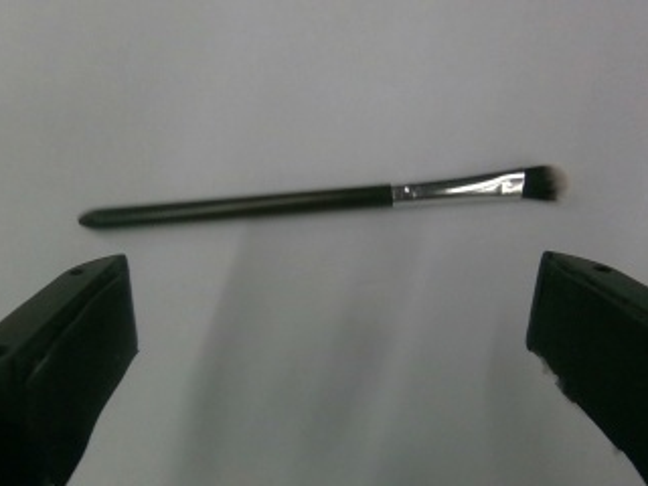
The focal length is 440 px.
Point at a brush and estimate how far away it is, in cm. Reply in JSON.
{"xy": [533, 183], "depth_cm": 14.1}
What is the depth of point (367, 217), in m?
0.14
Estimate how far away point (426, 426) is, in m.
0.14
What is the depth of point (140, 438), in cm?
14.3
